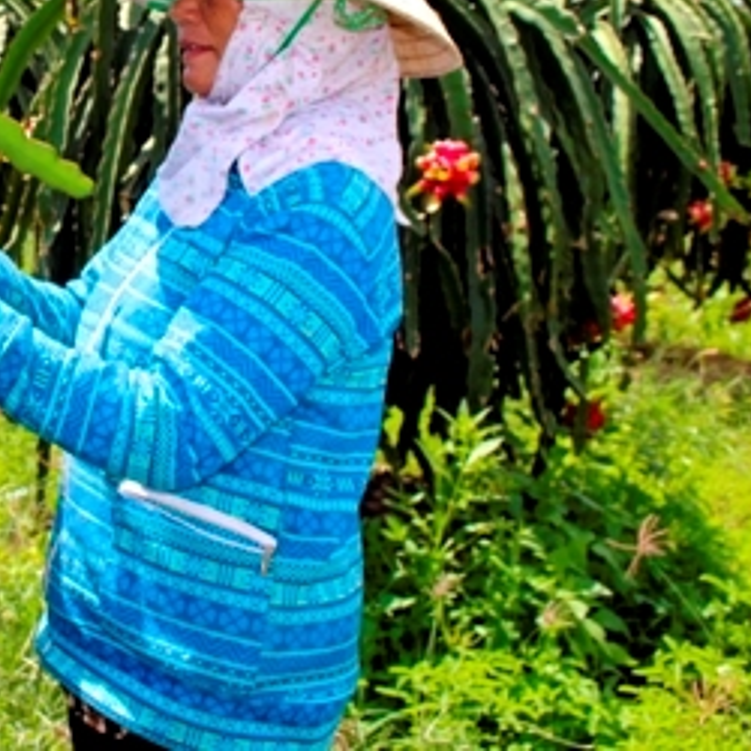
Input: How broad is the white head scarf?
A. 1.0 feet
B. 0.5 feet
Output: A. 1.0 feet
